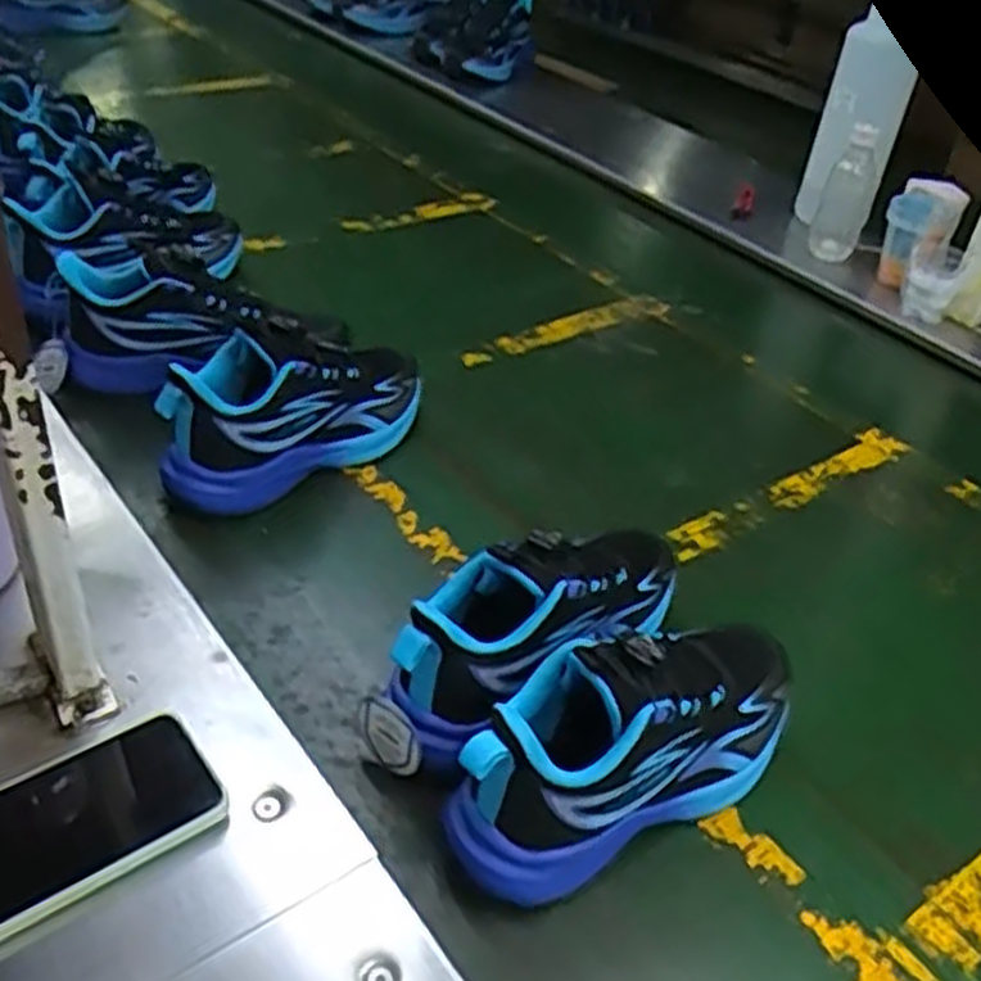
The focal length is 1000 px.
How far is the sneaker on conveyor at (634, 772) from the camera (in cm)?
54.0
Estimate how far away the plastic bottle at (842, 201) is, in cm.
113.1
